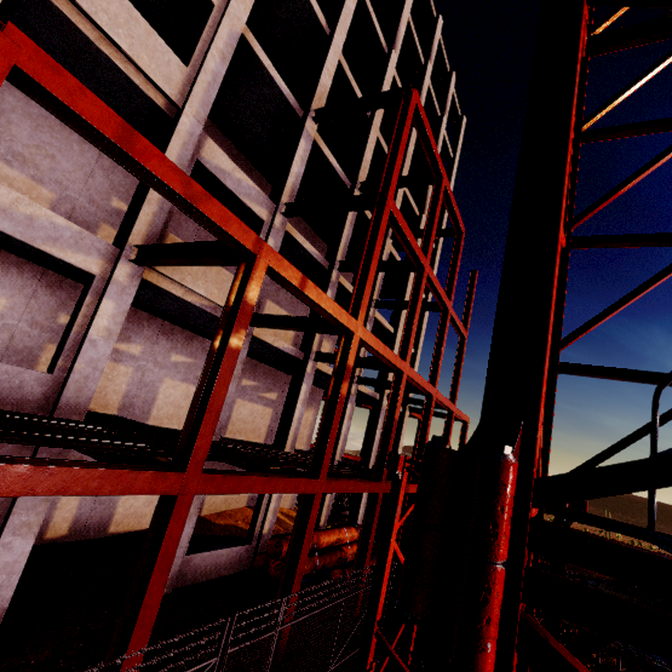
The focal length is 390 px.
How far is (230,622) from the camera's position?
4.65 m

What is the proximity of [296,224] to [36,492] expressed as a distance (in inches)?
703

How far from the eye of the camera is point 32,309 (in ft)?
35.7

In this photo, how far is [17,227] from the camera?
23.5ft

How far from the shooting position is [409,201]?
23.5 m

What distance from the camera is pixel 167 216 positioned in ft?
31.8

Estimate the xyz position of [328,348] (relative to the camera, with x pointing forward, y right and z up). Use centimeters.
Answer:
(2419, -45, -75)

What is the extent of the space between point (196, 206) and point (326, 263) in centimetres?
1075

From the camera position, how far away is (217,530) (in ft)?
53.5

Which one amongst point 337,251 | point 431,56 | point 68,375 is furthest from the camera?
point 431,56

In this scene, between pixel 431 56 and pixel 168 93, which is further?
pixel 431 56

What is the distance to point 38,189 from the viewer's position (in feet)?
35.2

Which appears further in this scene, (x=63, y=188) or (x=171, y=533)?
(x=63, y=188)

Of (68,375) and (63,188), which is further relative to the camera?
(63,188)

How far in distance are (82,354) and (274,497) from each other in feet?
28.1

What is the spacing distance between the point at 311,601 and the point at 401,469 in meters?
8.64

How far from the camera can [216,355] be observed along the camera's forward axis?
21.7ft

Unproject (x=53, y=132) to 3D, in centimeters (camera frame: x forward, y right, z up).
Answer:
(1092, -788, 569)

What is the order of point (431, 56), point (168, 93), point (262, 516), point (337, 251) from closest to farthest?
point (168, 93) → point (262, 516) → point (337, 251) → point (431, 56)

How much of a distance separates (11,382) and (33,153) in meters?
6.98

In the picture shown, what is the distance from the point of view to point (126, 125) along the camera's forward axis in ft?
15.4

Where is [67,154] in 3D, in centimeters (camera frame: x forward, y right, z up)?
(1124, -773, 523)

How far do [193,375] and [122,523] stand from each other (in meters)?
5.58
